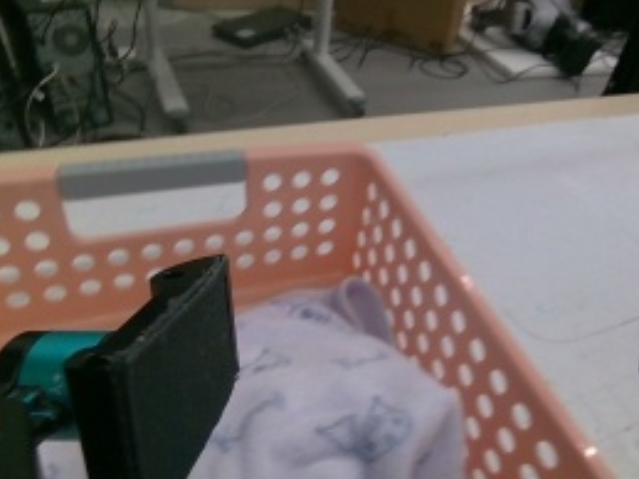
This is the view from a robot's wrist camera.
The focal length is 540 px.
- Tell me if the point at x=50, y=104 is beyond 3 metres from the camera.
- nope
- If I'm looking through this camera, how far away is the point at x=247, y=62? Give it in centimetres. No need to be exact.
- 208 centimetres
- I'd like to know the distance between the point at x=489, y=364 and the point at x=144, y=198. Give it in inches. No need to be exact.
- 10 inches
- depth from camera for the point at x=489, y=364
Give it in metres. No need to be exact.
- 0.19 metres
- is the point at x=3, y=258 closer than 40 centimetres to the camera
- yep
